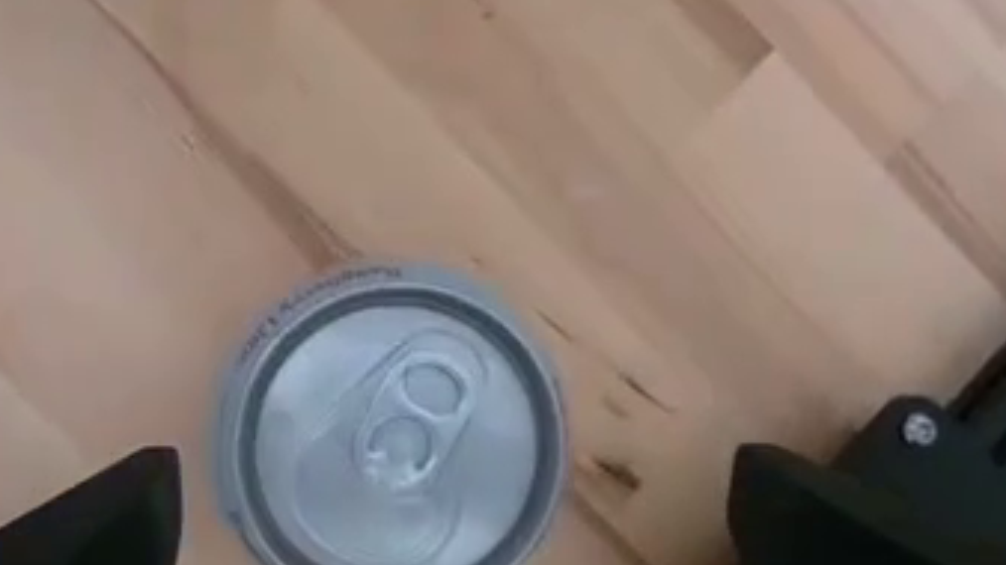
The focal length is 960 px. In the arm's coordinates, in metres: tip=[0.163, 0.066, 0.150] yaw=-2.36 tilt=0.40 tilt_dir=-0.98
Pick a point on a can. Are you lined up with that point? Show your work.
Can: pixel (394, 432)
Spot straight below the gripper: (425, 447)
Offset right in the picture ≈ -0.005 m
Offset up in the picture ≈ 0.002 m
Picture right, in the arm's axes = (cos(yaw), sin(yaw)) = (cos(-2.36), sin(-2.36)) = (-0.710, -0.704)
Picture up, in the arm's axes = (-sin(yaw), cos(yaw)) = (0.704, -0.710)
Move = offset right × picture right + offset up × picture up = -0.005 × (-0.710, -0.704) + 0.002 × (0.704, -0.710) = (0.005, 0.002) m
New position = tip + move = (0.163, 0.066) + (0.005, 0.002) = (0.168, 0.068) m
Distance to move = √(0.005² + 0.002²) = 0.005 m
Lined up (within 0.02 m)? 0.005 < 0.02, so yes
